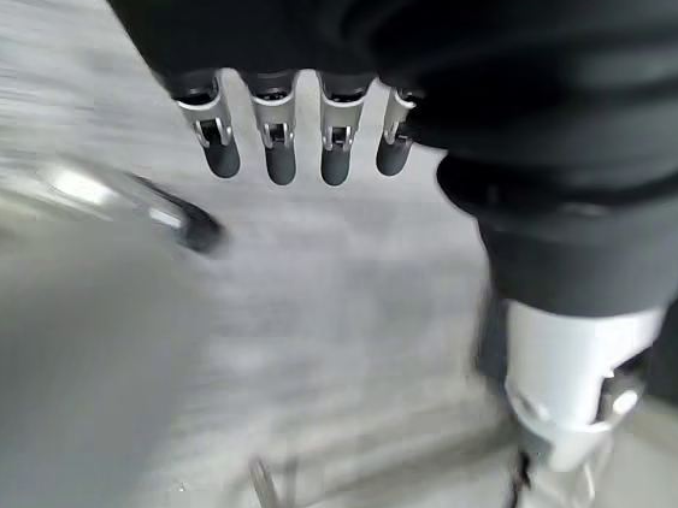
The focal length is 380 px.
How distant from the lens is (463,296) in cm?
94.9

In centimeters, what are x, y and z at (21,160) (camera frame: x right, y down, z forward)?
(-41.6, -12.2, 49.2)

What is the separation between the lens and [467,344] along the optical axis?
39.87 inches

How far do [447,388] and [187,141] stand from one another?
87.3 centimetres

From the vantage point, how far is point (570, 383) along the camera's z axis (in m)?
0.06

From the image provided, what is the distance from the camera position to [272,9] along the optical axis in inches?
2.66

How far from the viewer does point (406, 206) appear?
79.4 cm

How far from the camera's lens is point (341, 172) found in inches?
7.87

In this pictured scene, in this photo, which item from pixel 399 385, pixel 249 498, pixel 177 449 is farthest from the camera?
pixel 399 385

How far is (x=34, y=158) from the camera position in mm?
498

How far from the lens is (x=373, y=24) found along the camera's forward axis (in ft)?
0.20

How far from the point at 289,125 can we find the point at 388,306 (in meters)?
0.71

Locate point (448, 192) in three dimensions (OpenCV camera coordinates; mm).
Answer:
(21, -12, 72)

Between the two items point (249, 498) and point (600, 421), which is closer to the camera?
point (600, 421)

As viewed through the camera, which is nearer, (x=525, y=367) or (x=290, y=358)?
(x=525, y=367)

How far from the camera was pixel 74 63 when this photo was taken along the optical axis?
49.1 cm

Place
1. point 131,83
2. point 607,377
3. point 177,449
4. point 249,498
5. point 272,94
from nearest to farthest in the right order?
point 607,377 → point 272,94 → point 131,83 → point 177,449 → point 249,498

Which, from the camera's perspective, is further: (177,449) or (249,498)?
(249,498)

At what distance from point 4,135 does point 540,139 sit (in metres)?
0.64

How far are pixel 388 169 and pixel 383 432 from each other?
3.005 ft

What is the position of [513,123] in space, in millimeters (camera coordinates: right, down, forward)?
(23, -17, 51)

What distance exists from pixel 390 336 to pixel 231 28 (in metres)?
0.85

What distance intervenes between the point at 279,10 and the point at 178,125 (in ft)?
1.86
